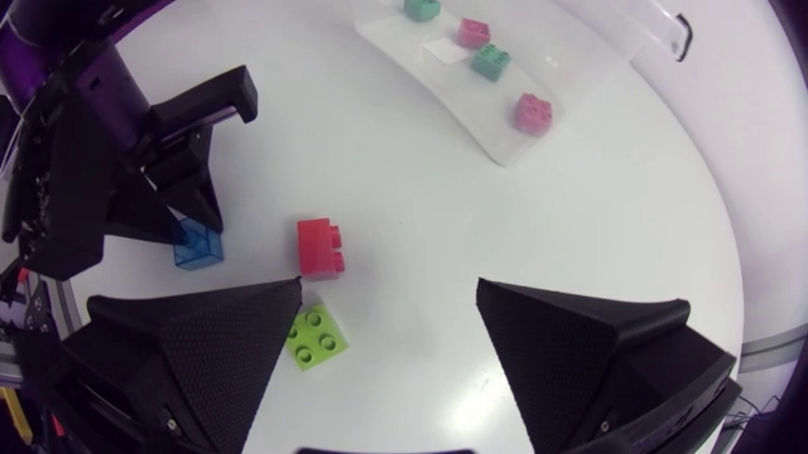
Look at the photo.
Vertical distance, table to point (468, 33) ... 24 millimeters
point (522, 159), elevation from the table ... 0 millimeters
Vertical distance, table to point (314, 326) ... 21 millimeters
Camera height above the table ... 188 millimeters
